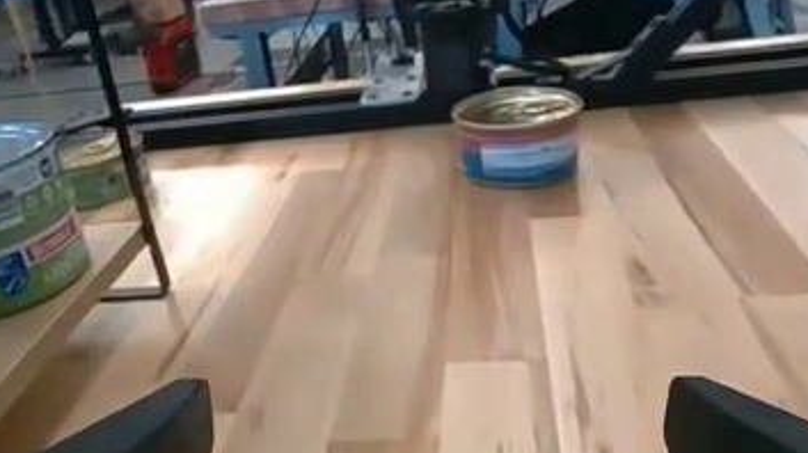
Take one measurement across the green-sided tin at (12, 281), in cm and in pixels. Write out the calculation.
True span ≈ 2.6 cm
Endpoints: (2, 253), (22, 309)
Span in the image = √((22 - 2)² + (309 - 253)²) = 59 px
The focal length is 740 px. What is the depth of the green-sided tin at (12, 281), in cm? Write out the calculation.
Distance = focal length · true span / span in the image = 740 · 2.6 / 59 = 32.6 cm
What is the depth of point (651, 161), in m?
0.486
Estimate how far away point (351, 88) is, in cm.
67.1
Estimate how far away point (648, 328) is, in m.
0.324
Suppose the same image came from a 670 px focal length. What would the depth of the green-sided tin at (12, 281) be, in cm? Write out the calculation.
Distance = focal length · true span / span in the image = 670 · 2.6 / 59 = 29.5 cm
